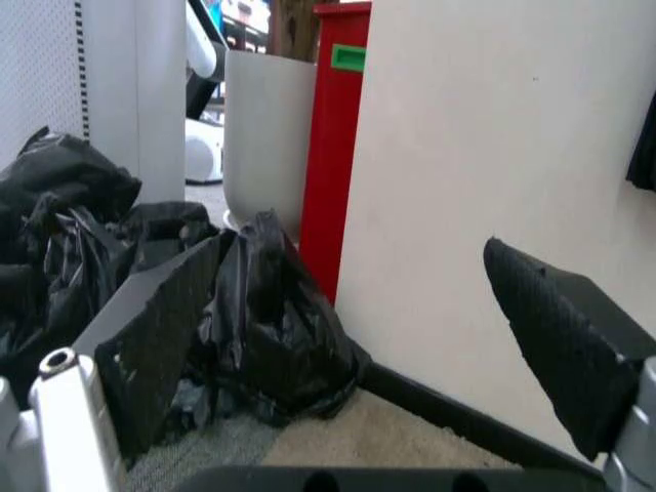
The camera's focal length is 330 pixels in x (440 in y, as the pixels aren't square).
what is distance of the spot at [366, 23] to the camera
(A) 0.73 meters
(B) 0.36 meters
(C) 0.18 meters

A

From the viewpoint of this shot, is the spot at [406, 328] under 0.3 meters away?
(A) No
(B) Yes

A

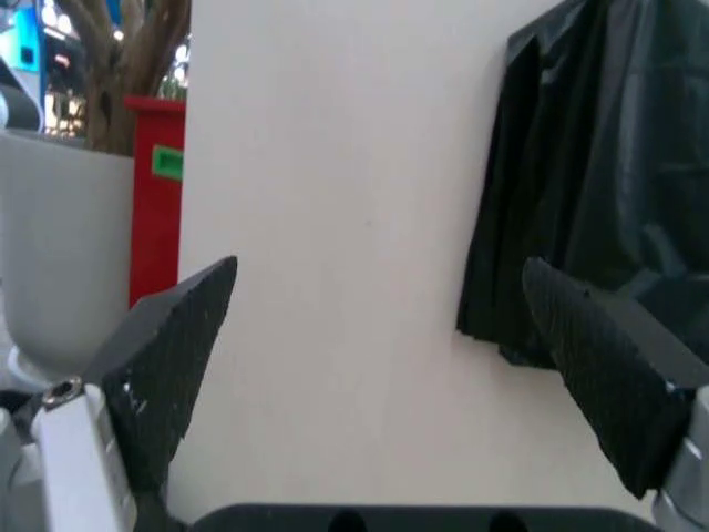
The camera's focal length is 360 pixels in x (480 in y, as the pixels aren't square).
what is distance of the spot at [466, 207] to the camera
(A) 0.23 meters
(B) 0.11 meters
(C) 0.50 meters

C

From the viewpoint of this shot, is the spot at [374, 106] under 0.9 meters away?
(A) Yes
(B) No

A

